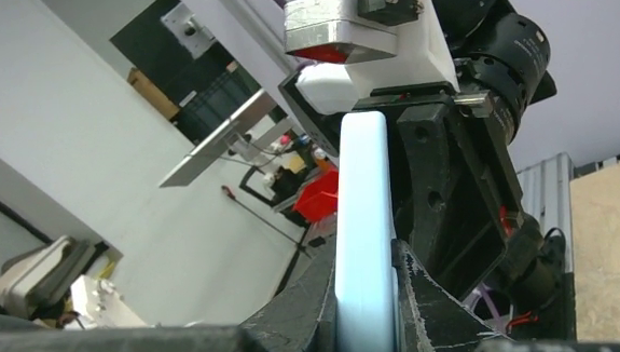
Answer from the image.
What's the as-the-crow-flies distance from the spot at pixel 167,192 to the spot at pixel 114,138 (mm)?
421 millimeters
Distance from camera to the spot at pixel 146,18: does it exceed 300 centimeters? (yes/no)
no
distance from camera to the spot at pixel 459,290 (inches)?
9.6 inches
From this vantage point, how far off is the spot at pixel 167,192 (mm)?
2900 millimeters
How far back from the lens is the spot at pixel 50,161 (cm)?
258.5 centimeters
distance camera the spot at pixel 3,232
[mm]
2553 millimeters
